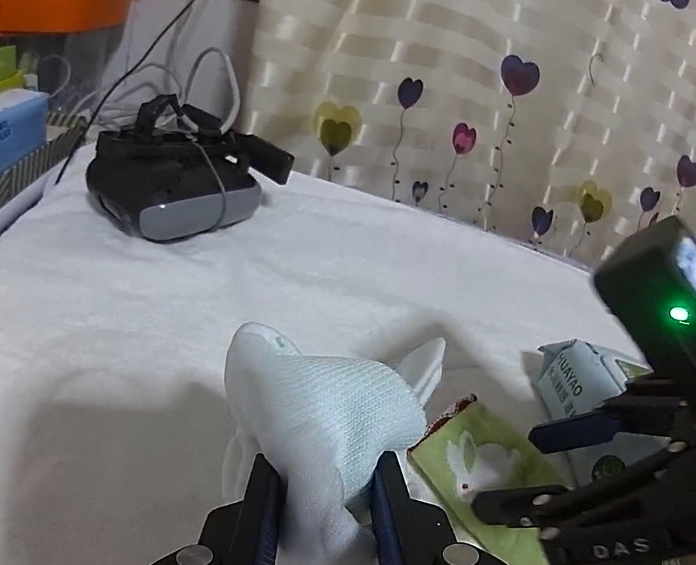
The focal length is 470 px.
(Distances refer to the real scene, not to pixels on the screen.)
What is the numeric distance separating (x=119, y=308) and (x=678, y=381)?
11.54 inches

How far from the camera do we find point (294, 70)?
0.533 metres

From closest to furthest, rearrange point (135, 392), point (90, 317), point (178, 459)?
point (178, 459)
point (135, 392)
point (90, 317)

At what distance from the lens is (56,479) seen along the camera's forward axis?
16.7 cm

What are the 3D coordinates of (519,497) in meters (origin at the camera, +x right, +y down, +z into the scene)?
(0.080, 0.095, 0.186)

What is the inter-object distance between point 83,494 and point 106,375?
0.074m

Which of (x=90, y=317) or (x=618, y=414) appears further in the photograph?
(x=90, y=317)

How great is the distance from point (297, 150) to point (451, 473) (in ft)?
1.613

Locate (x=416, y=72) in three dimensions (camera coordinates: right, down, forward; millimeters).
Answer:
(95, -290, 591)

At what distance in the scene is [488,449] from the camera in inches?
8.79

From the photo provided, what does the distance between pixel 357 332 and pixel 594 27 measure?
1.900ft

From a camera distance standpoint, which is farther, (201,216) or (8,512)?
(201,216)

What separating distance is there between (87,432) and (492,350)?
29.2 cm

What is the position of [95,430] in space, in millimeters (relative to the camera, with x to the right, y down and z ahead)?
(-124, 70, 196)

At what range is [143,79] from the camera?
63.0 centimetres

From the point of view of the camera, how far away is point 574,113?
0.610 meters

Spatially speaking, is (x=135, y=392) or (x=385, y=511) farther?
(x=135, y=392)

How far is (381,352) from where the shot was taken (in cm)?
31.1

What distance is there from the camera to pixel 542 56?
60.4 cm

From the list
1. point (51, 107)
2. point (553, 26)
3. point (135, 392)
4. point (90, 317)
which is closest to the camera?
point (135, 392)

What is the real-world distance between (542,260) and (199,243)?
0.408 m

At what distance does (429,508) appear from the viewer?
0.291 ft

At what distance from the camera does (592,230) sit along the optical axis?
30.27 inches
